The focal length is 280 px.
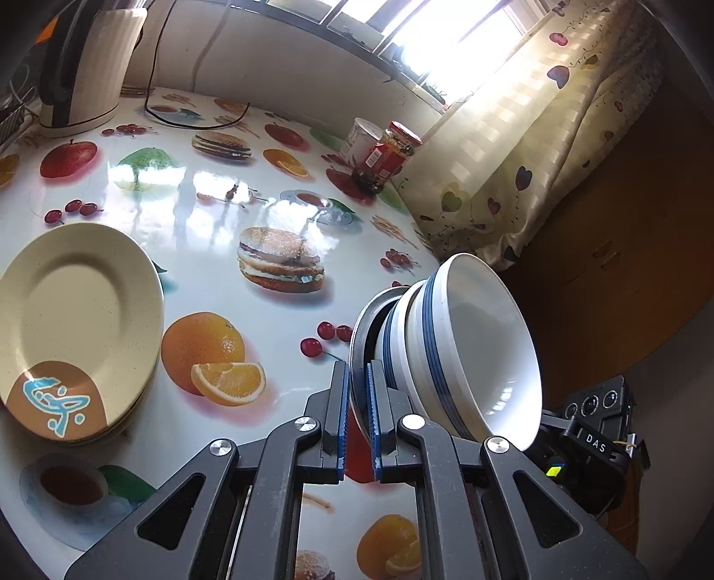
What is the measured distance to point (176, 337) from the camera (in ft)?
0.541

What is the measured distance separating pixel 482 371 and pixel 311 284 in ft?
0.590

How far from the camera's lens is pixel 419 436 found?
0.072m

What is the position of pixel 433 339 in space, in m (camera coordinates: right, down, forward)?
(0.031, 0.016, 0.104)

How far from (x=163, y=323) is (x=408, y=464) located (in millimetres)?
149

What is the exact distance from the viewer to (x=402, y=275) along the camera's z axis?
0.378 metres

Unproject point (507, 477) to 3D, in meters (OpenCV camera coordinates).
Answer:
(0.038, 0.045, 0.050)

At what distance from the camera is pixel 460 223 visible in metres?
0.634

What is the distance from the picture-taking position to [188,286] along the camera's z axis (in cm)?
19.1

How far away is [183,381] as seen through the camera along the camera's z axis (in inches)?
6.01

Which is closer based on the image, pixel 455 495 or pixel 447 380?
pixel 455 495

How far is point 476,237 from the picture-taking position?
68.4 centimetres

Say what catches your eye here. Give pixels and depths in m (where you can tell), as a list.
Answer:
- fruit-print table (277,321): 0.226 m
- grey-rimmed plate (360,330): 0.134 m
- curtain (536,156): 0.483 m
- red-labelled jar (393,152): 0.407 m
- white electric kettle (85,67)
- white tub (362,138): 0.455 m

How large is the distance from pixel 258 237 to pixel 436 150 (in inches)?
19.91

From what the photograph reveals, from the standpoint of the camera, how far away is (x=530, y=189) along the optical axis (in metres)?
0.519

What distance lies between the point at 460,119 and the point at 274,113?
423 millimetres

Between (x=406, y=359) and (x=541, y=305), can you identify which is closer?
(x=406, y=359)

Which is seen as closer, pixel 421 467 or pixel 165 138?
pixel 421 467
